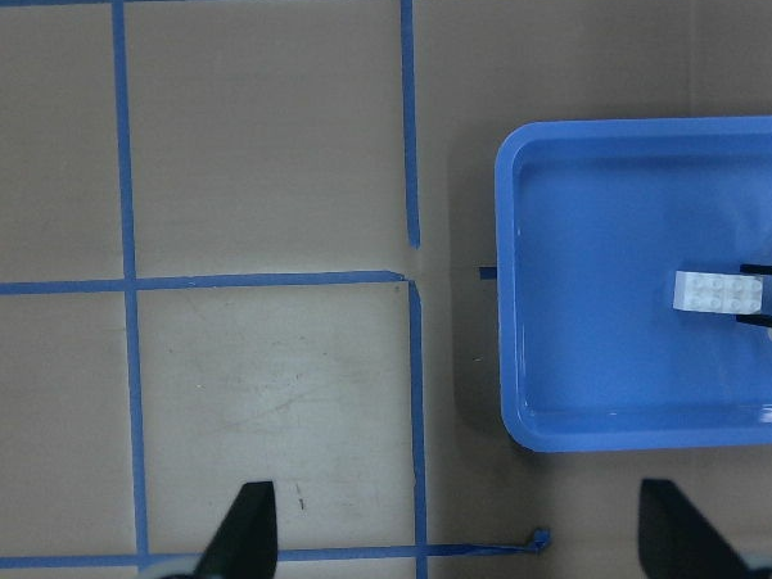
Prompt: Is the blue tray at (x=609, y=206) higher or lower than the gripper's aim point in the wrist camera, and by what distance? Use cm.
Response: 7.5 cm up

Prompt: How far must I push the gripper forward so the fingertips line up with the blue tray? Use cm.
Response: 35.6 cm

Prompt: In the left-right direction, how far is the blue tray from the fingers? Use cm.
Response: 15.0 cm right

